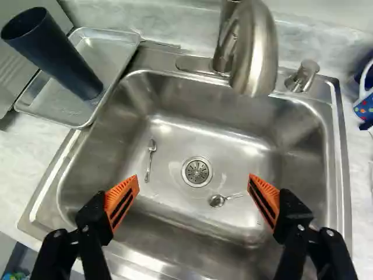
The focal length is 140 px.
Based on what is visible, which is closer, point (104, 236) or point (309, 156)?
point (104, 236)

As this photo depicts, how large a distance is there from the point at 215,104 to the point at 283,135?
23.0 cm

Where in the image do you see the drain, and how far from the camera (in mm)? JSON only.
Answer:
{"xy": [197, 171], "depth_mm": 501}

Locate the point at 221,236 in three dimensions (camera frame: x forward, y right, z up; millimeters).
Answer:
(432, 91, -283)

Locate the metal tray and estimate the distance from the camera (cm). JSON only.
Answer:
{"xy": [108, 49], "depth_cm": 42.9}

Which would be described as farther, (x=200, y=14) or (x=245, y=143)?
(x=245, y=143)

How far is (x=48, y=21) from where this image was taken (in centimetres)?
21.7

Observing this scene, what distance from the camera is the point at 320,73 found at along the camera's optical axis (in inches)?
14.73

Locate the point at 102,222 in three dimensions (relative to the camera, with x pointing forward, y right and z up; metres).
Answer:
(0.113, -0.073, -0.063)

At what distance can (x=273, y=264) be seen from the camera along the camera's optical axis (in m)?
0.299

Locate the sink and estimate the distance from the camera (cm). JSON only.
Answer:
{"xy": [238, 140], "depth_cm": 52.0}

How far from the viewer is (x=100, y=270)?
79 mm

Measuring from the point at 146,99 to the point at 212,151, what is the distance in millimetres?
296

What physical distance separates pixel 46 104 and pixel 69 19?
27.4cm

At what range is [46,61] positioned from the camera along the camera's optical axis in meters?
0.250

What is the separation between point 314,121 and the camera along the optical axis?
340 millimetres

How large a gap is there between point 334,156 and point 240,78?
1.021 ft

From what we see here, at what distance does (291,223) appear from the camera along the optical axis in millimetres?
108

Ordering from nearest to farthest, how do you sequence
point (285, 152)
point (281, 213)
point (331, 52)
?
1. point (281, 213)
2. point (331, 52)
3. point (285, 152)

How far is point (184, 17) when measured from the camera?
14.25 inches
